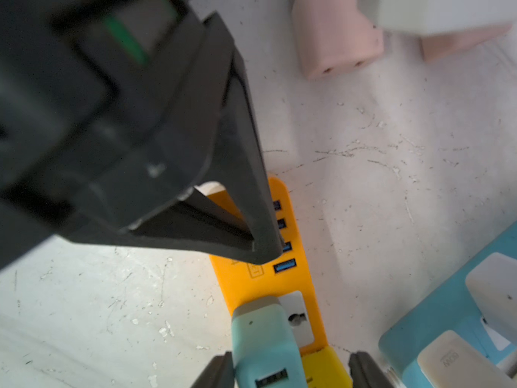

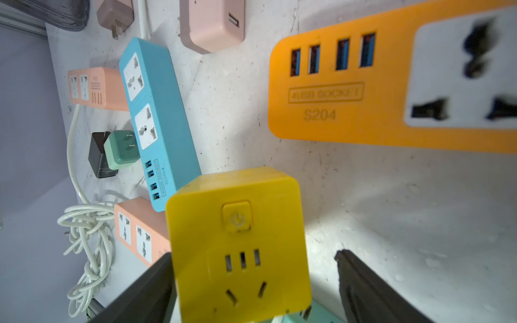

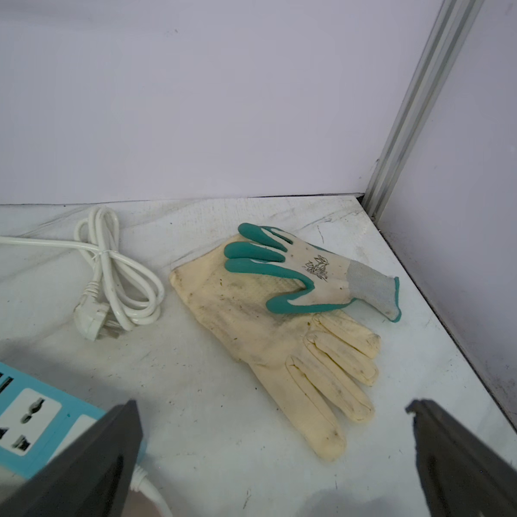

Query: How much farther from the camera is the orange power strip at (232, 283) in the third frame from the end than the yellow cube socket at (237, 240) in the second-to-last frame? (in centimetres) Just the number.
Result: 6.4
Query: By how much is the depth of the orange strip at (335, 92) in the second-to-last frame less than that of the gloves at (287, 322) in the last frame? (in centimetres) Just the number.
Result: 24.0
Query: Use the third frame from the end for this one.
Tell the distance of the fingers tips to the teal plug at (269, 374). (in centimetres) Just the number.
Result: 1.0
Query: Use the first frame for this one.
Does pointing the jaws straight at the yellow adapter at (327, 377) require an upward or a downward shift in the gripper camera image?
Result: down
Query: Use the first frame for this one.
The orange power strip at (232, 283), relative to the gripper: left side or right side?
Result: left
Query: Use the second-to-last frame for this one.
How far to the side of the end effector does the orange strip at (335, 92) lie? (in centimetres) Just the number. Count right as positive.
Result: 3.6
